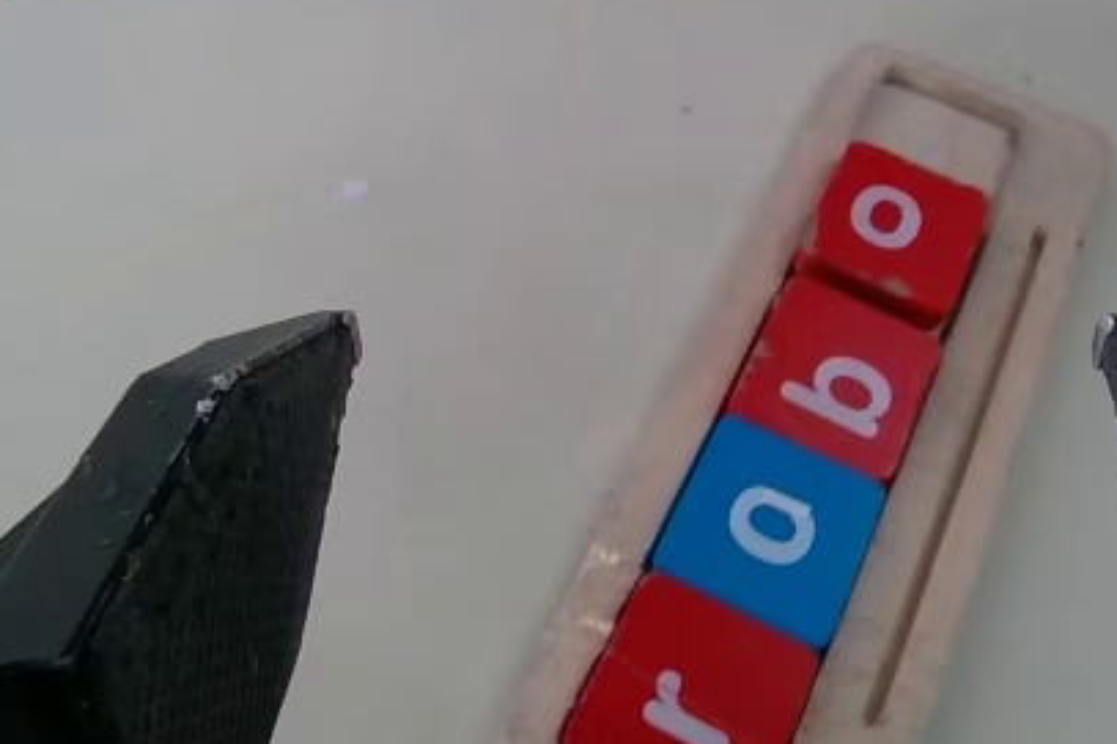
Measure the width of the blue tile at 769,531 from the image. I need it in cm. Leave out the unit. 3.0
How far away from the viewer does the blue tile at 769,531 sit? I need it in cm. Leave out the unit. 17.4
